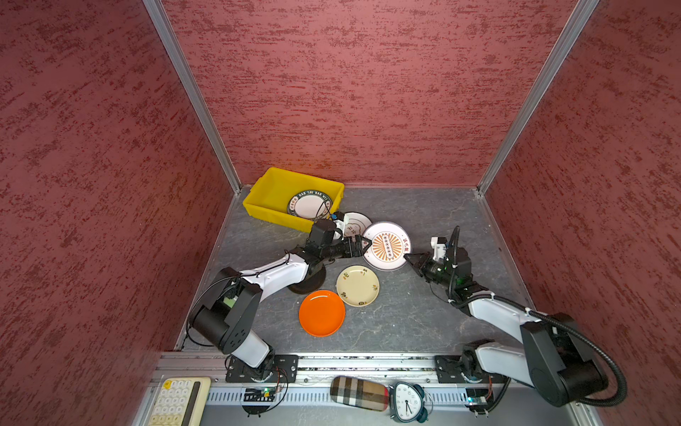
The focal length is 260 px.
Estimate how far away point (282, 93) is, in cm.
92.6
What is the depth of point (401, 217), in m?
1.136
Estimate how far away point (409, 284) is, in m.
0.932
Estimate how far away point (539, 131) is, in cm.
93.0
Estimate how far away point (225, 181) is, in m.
1.204
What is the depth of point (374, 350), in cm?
79.4
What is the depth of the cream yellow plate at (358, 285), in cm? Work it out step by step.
True size ~ 15.5 cm
Edge pixels: (336, 285), (380, 285)
Size in pixels = 380 - 336 = 44 px
Depth = focal length * true size / size in pixels = 260 * 15.5 / 44 = 91.6 cm
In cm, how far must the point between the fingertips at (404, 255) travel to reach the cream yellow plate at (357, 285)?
20.0
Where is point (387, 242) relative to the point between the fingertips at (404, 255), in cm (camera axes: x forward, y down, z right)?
2.5, -4.0, -5.3
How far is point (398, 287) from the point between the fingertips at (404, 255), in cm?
13.3
